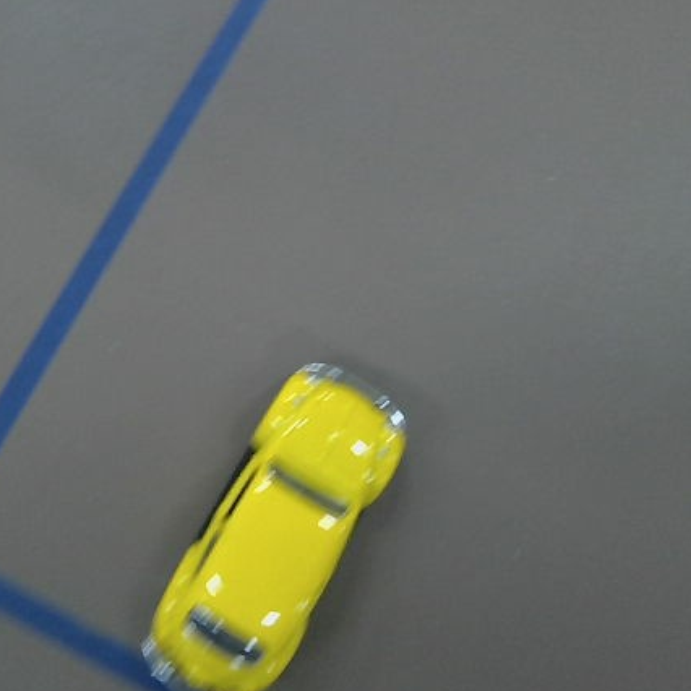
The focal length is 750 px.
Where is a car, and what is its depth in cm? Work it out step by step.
Location: (326, 445)
Opposite edges: (214, 507), (333, 573)
Span in pixels = √((333 − 214)² + (573 − 507)²) = 136 px
Physical span ≈ 4.5 cm
Distance = focal length × physical span / span in pixels = 750 × 4.5 / 136 = 24.8 cm
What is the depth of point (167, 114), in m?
0.291
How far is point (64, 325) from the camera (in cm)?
27.5
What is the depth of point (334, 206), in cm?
28.8
